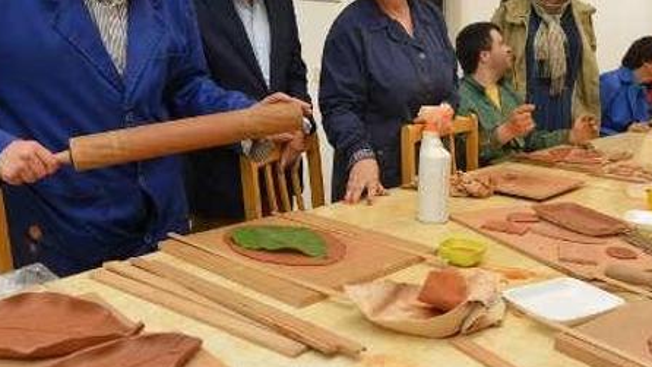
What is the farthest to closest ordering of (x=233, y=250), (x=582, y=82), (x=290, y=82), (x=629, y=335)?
(x=582, y=82), (x=290, y=82), (x=233, y=250), (x=629, y=335)

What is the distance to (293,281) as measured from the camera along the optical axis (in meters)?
1.41

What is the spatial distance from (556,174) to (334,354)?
1431 mm

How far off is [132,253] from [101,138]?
46cm

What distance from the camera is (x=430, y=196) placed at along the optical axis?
5.86 feet

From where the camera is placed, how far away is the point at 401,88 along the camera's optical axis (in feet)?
7.87

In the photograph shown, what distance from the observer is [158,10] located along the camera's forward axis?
1.92 metres

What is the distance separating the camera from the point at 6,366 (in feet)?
3.70

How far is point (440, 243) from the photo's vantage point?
5.26 feet

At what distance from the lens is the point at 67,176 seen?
5.89 ft

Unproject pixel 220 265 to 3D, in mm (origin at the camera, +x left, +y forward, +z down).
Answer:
(210, 1509, 166)

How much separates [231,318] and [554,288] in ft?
1.97

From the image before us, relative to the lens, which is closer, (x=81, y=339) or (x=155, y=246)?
(x=81, y=339)

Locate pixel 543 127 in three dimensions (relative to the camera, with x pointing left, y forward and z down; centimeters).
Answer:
(-102, 318, -26)

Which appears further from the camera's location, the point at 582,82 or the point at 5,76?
the point at 582,82

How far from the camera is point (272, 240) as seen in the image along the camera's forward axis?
1601 mm

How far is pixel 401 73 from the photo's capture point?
7.89 ft

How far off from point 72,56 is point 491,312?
116 centimetres

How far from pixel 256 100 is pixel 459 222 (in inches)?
36.7

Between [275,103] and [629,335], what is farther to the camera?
[275,103]

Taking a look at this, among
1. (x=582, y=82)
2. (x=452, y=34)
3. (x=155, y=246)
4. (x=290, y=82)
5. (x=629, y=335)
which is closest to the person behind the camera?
(x=629, y=335)

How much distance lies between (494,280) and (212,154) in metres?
1.30

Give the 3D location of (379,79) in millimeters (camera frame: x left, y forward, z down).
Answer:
(-185, 2385, -355)
